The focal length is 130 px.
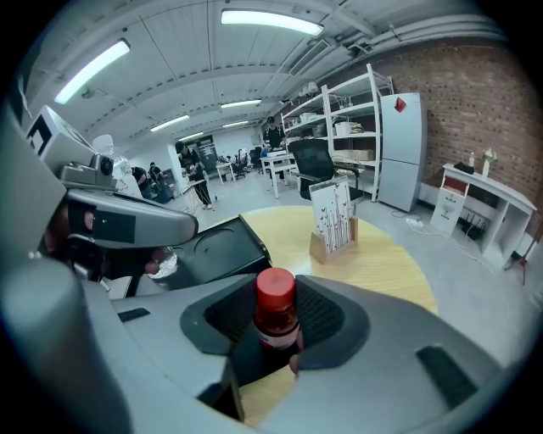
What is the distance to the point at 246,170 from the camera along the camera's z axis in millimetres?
5523

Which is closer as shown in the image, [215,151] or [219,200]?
[219,200]

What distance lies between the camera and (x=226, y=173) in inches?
207.16

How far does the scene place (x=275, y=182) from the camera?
2352 millimetres

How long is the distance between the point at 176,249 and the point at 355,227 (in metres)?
0.368

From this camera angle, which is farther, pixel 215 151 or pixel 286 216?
pixel 215 151

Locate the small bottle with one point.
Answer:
[277,307]

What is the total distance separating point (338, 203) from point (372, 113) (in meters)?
2.564

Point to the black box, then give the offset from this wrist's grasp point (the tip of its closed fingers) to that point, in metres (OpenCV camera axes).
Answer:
[221, 245], offset (-0.086, 0.005, 0.106)

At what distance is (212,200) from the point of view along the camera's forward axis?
3.280 meters

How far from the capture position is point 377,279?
0.548 ft

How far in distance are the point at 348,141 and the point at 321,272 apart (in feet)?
9.811

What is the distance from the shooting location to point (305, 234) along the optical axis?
0.316 metres

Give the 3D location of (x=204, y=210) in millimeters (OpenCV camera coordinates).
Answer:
(-1599, -42, 2720)

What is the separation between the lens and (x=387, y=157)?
1290 mm

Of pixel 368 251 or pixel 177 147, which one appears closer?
pixel 368 251

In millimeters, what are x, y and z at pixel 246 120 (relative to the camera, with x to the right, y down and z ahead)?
(-1244, -4041, 4867)

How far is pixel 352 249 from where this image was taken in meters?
0.238

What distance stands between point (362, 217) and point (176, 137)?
711.8cm
